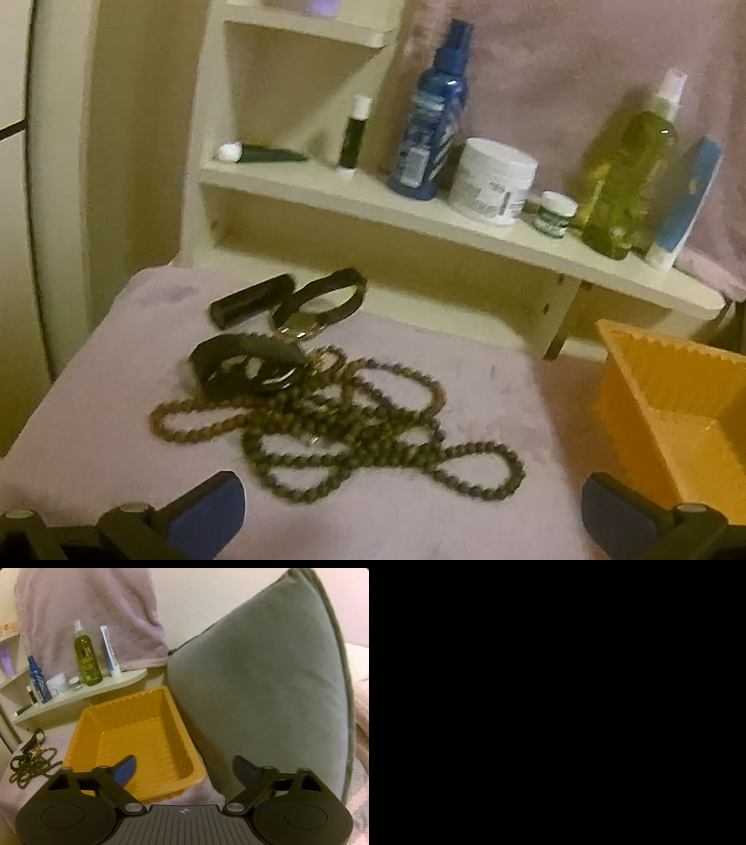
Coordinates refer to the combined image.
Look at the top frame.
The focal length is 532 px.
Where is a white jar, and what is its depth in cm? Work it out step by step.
Position in the image: (492, 180)
Opposite edges: (456, 171), (527, 195)
Size in the image = sqrt((527 - 456)^2 + (195 - 171)^2) = 75 px
Actual size: about 5.8 cm
Depth = focal length * actual size / size in the image = 532 * 5.8 / 75 = 41.1 cm
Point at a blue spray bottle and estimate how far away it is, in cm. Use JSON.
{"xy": [431, 119], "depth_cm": 36.9}
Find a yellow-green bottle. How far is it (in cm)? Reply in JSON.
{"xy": [630, 180], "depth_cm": 39.4}
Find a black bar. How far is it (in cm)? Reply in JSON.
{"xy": [249, 301], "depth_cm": 37.6}
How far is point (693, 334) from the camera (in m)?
0.541
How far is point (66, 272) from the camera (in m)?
0.470
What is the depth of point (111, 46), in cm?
37.0
